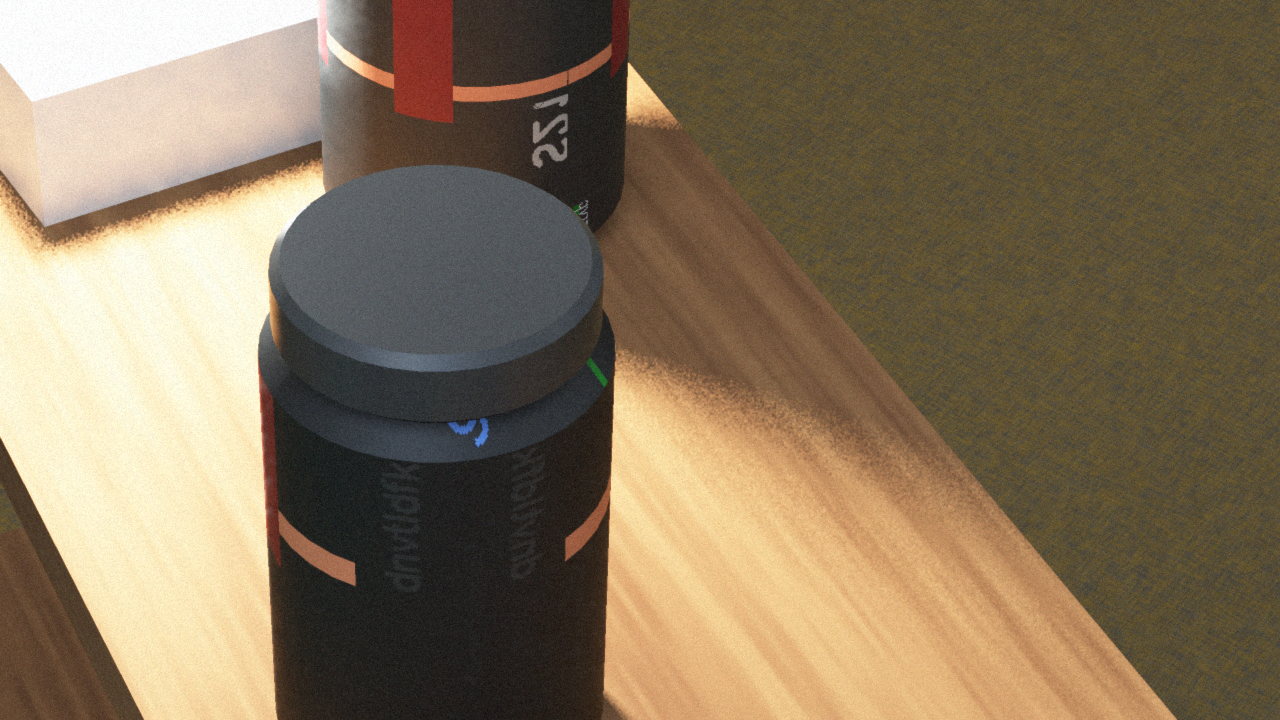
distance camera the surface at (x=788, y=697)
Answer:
66.4cm
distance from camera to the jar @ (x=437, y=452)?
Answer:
57.2cm
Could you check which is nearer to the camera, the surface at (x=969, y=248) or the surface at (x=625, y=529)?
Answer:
the surface at (x=625, y=529)
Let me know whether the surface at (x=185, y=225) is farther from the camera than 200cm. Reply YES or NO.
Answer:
NO
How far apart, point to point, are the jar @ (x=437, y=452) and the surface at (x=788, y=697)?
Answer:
12.4cm
